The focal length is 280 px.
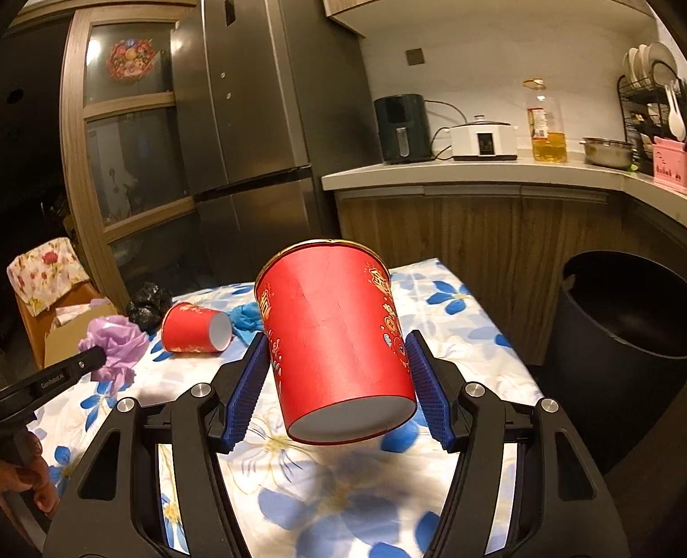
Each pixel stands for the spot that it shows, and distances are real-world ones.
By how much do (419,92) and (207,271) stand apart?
4.745ft

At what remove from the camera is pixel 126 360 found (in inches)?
7.19

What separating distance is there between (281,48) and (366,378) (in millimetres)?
981

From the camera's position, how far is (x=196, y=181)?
109.1 cm

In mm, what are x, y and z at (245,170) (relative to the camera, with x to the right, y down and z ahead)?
(-358, -396, 901)

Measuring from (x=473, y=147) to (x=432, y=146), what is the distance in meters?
0.316

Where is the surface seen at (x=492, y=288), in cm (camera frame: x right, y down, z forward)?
(47.7, 3.3, 78.5)

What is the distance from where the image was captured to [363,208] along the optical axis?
35.42 inches

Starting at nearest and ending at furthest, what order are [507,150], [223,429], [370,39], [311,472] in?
[223,429] → [311,472] → [507,150] → [370,39]

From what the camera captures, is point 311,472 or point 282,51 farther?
point 282,51

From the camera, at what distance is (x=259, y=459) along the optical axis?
0.181m

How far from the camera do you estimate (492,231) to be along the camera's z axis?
2.335 feet

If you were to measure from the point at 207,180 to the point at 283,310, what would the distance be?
117.5 cm

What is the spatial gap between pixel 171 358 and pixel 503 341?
0.433 m

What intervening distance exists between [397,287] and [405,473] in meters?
0.325

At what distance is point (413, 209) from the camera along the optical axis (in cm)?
81.3

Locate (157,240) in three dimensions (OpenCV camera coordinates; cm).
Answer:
(-90.4, -18.2, 110.0)

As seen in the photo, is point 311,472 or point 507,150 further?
point 507,150

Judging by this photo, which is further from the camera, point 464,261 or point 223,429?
point 464,261

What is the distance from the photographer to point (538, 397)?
0.633 ft

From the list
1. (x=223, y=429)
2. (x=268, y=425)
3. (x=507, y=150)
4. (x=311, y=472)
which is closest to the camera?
(x=223, y=429)

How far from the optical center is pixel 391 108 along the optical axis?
3.157 feet

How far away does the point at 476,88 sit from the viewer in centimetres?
92.0
